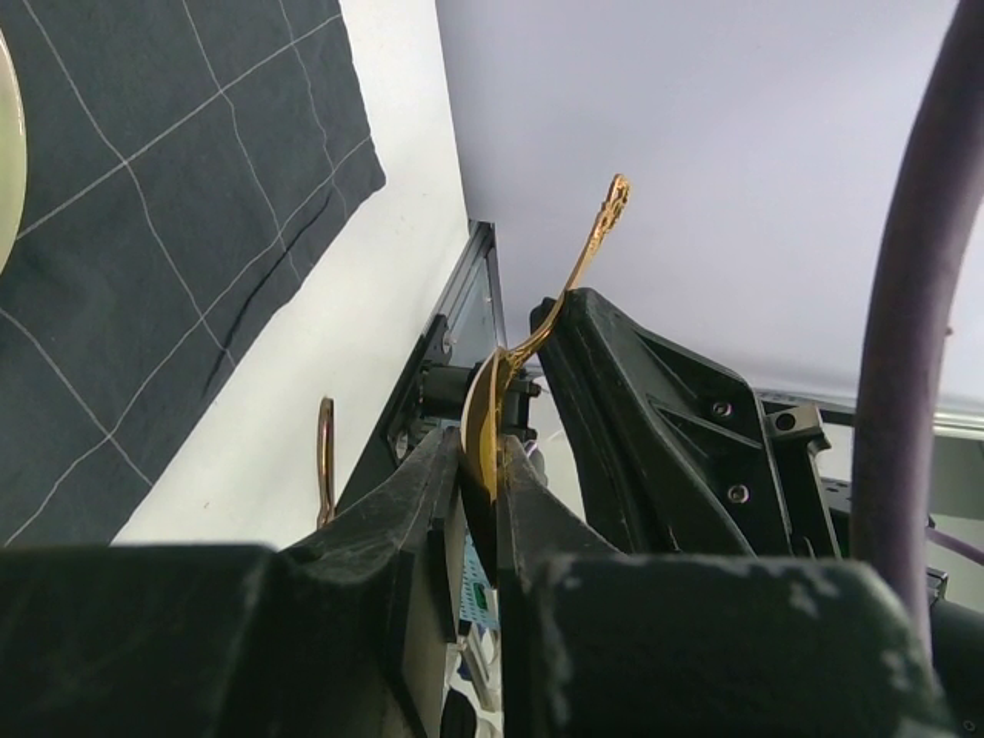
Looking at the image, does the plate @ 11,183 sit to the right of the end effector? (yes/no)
No.

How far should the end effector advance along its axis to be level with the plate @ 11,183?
113 millimeters.

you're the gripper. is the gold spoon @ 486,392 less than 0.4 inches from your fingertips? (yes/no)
No.

